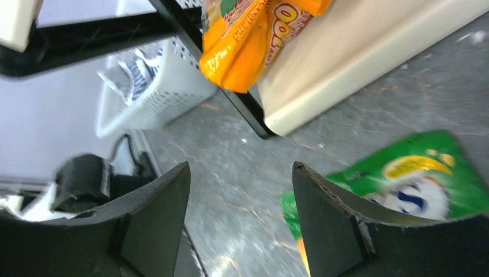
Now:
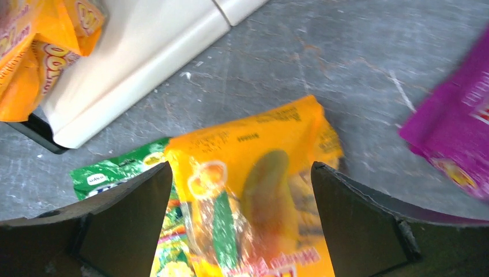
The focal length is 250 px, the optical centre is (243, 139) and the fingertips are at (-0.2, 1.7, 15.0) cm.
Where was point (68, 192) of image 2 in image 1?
[264, 184]
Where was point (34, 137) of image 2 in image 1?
[249, 116]
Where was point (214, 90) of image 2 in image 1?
out of view
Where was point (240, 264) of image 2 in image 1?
out of view
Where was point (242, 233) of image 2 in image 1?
out of view
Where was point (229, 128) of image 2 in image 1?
out of view
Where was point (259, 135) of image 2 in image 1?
out of view
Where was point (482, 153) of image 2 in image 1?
out of view
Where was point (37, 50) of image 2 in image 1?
[269, 12]
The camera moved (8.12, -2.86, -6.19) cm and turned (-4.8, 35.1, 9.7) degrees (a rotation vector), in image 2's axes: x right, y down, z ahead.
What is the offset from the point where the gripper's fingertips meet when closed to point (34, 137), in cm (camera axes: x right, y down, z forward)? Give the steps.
In image 1: (249, 116)
Lens distortion: small
Corrected for the turn = (249, 116) rotated by (4.8, -35.1, -9.7) degrees = (68, 101)
Disparity in y = 101 − 137 = -36 px
Pixels from centre = 101 − 139 = -38 px
Depth = (focal length × move down − pixels from centre × move ahead) ÷ disparity = (250 × (-2.86) − (-38) × (-6.19)) ÷ (-36) = (-715 − 235.22) ÷ (-36) = -950.22 ÷ (-36) = 26.4 cm
Right of the camera ≈ -22.3 cm
Down from the camera ≈ -0.2 cm
From the fingertips = (right, down, depth) − fingertips = (-22.3, -0.2, 26.4) − (-0.2, 1.7, 15.0) = (-22.1, -1.9, 11.4) cm
Is that point where the fingertips would close? no
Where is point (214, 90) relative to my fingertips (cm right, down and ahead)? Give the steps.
In image 1: out of view, so can't triangulate
Depth ≈ 26.5 cm
Right of the camera = (x − centre x) × depth ÷ focal length = (214 − 243) × 26.5 ÷ 250 = -3.1 cm
Down from the camera = (y − centre y) × depth ÷ focal length = (90 − 139) × 26.5 ÷ 250 = -5.2 cm
From the fingertips = (right, down, depth) − fingertips = (-3.1, -5.2, 26.5) − (-0.2, 1.7, 15.0) = (-2.9, -6.9, 11.5) cm
Is that point where the fingertips would close? no
